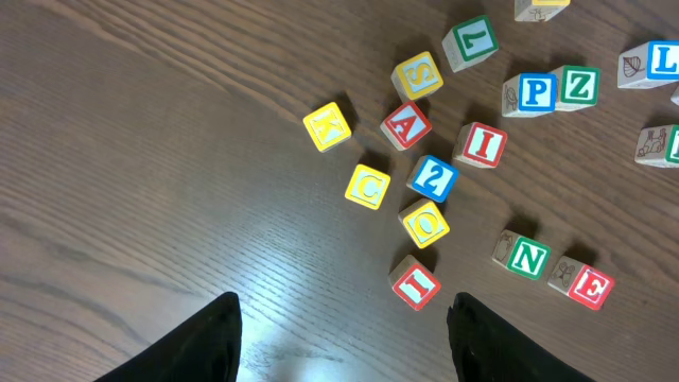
The left/right displacement of the blue-lettered cube at column 435, row 175 relative to the tool tip is eight centimetres to the right.
The horizontal and vertical correction to target the green-R wooden cube at column 578, row 77 is nineteen centimetres to the right and three centimetres up.
For alignment with the yellow block at column 326, row 125, the direction of travel is left.
In the gripper's forward direction, the gap from the tips to the blue-lettered cube at column 435, row 175 measures eighteen centimetres.
